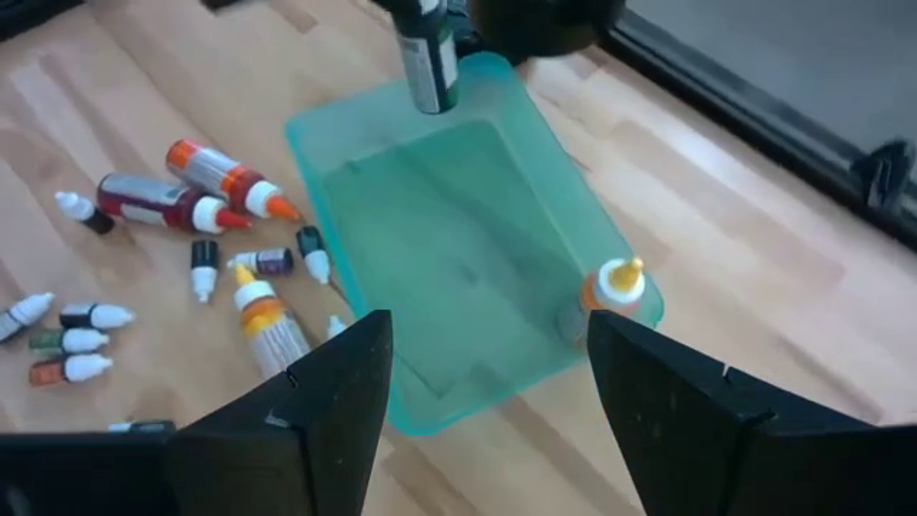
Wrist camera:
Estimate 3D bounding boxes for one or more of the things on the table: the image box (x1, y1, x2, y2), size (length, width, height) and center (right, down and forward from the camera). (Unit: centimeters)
- small orange bottle: [29, 354, 113, 387], [4.6, 1.8, 1.9], [-27.0, 7.9, 32.6] cm
- small green bottle: [29, 328, 109, 355], [4.7, 1.6, 1.8], [-27.8, 6.2, 33.4] cm
- small purple bottle: [228, 248, 294, 275], [4.7, 1.7, 1.8], [-15.2, 0.6, 36.2] cm
- dark red bottle: [97, 173, 251, 234], [11.6, 3.2, 3.4], [-22.4, -3.6, 37.1] cm
- small black dropper bottle: [191, 239, 219, 304], [4.8, 1.9, 1.6], [-19.5, 1.2, 35.9] cm

